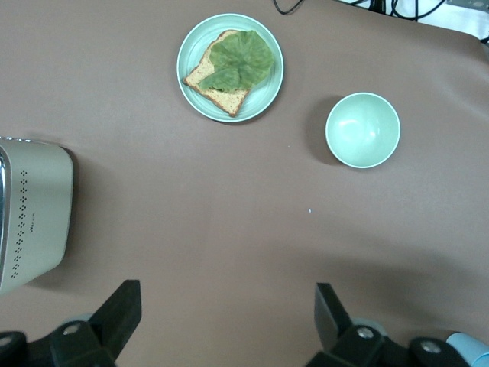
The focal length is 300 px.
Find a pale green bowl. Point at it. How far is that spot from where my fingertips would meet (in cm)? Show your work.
Where the fingertips would meet: pixel (228, 298), depth ≈ 16.4 cm
Pale green bowl: pixel (362, 129), depth ≈ 57.0 cm
Ahead = object depth - fingertip depth = 57.0 - 16.4 = 40.6 cm
Right of the fingertips ≈ 23.3 cm
Down from the fingertips ≈ -17.3 cm
Total distance = sqrt(ahead^2 + right^2 + down^2) = sqrt(40.6^2 + 23.3^2 + (-17.3)^2) = 49.9 cm
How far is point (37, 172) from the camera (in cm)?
47.6
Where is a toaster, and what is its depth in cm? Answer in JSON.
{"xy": [30, 214], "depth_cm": 47.0}
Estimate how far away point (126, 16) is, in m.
0.566
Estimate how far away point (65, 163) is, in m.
0.550
